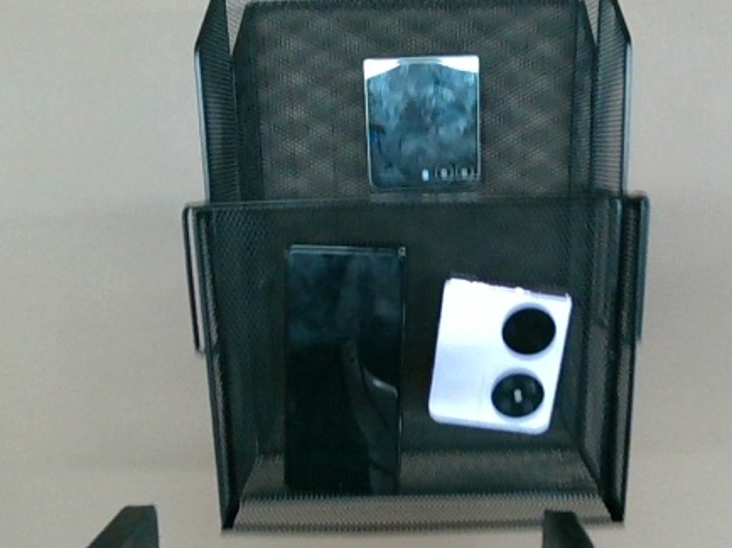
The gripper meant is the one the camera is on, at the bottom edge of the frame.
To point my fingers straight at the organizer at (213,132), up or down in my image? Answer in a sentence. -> Move the hand up.
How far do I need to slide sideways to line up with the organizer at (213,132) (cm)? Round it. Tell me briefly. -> 10 centimeters to the left, more or less.
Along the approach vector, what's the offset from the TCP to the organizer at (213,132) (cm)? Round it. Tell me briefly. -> About 24 centimeters, forward only.
